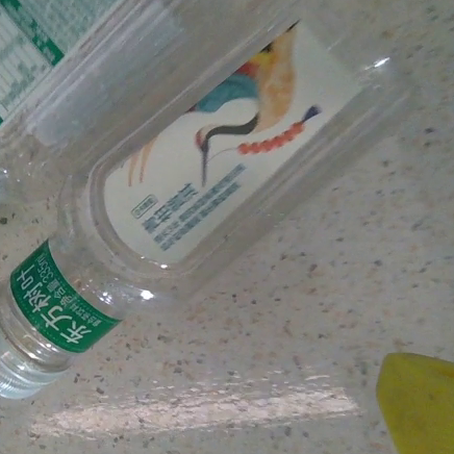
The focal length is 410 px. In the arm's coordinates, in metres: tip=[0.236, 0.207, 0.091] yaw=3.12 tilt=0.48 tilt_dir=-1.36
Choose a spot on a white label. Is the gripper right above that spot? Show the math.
White label: pixel (173, 193)
Where the gripper would land: (196, 307)
Gap right in the image ≈ -0.002 m
Gap up in the image ≈ 0.043 m
Image right, in the arm's axes = (cos(yaw), sin(yaw)) = (cos(3.12), sin(3.12)) = (-1.000, 0.022)
Image up, in the arm's axes = (-sin(yaw), cos(yaw)) = (-0.022, -1.000)
Move = gap right × image right + gap up × image up = -0.002 × (-1.000, 0.022) + 0.043 × (-0.022, -1.000) = (0.001, -0.043) m
Target = tip + move = (0.236, 0.207) + (0.001, -0.043) = (0.237, 0.164) m
Distance to move = √(0.001² + (-0.043)²) = 0.043 m
Lined up (within 0.02 m)? 0.043 ≥ 0.02, so no
